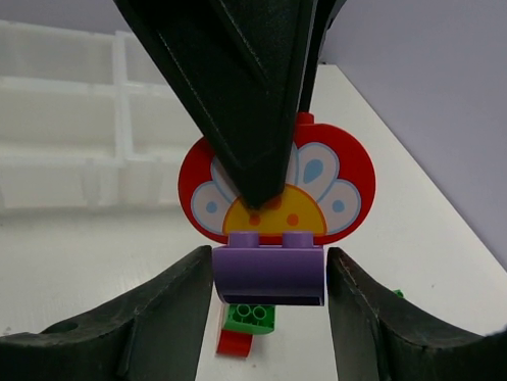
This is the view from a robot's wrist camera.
The purple brick at pixel (268, 274) sits 0.116 m from the camera.
The object referred to as the purple brick at pixel (268, 274) is roughly 0.032 m long.
The purple brick at pixel (268, 274) and the red brick at pixel (345, 194) sit about 0.033 m from each other.
